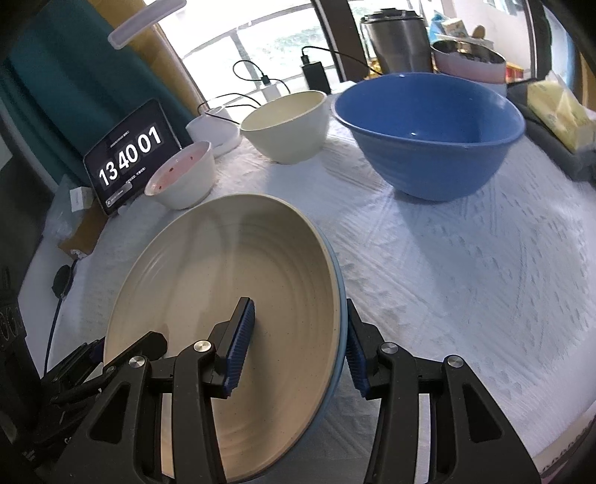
larger camera distance the point at column 379, row 369 or the point at column 451, row 84: the point at column 451, row 84
depth to the point at column 338, row 404: 11cm
depth separation the point at column 453, row 247 to the point at column 350, row 174: 9cm
3D dist the point at column 379, row 369 to the point at column 403, row 324: 7cm
depth to the point at column 293, row 241: 13cm
the point at column 403, row 324 depth (from camera): 13cm
est. distance the point at column 293, row 241 to the point at column 451, row 84: 23cm
measured distance the point at column 350, row 174 to the point at column 338, row 404: 21cm
